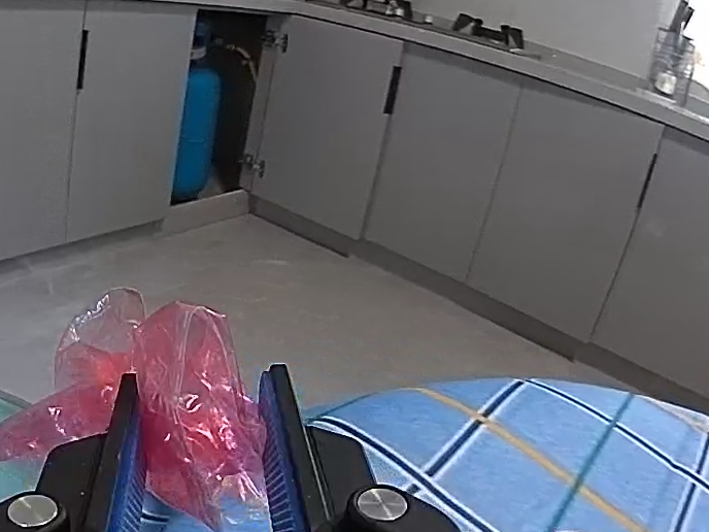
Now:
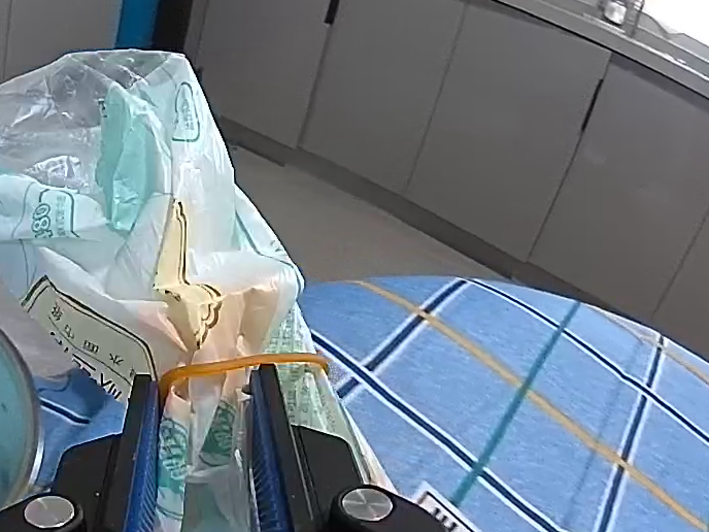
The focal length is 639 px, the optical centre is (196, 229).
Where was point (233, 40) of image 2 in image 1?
[295, 134]
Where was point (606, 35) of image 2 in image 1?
[658, 109]
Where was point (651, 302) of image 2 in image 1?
out of view
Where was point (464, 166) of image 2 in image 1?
[524, 250]
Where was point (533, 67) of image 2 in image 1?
[588, 147]
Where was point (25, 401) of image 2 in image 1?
hidden
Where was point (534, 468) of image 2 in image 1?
out of view
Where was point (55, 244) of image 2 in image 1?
moved
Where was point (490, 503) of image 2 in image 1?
out of view
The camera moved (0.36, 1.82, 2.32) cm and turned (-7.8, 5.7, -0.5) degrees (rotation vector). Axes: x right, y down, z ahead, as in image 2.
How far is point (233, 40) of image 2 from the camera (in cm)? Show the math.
In image 1: (295, 134)
Lens distortion: small
Corrected for the turn = (295, 134) rotated by (7.8, -5.7, 0.5) degrees = (234, 45)
Shift in y = 45 − 40 = 5 px, too small to triangulate
Estimated depth ≈ 211.0 cm
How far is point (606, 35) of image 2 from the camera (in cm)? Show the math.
In image 1: (658, 109)
Lens distortion: too large to triangulate
Estimated depth ≈ 138.2 cm
